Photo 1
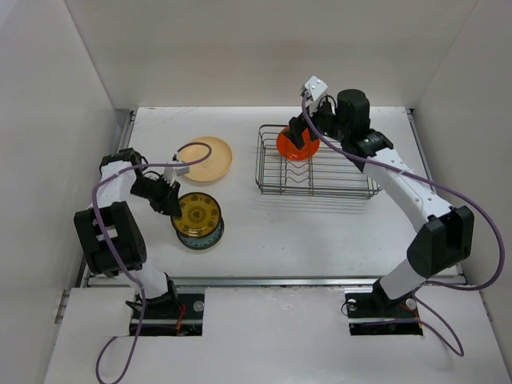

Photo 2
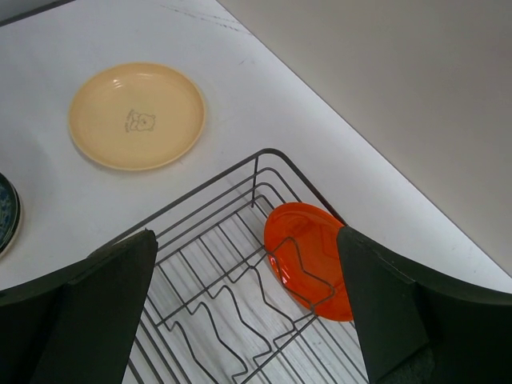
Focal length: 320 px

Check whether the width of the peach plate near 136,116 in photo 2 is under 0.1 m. no
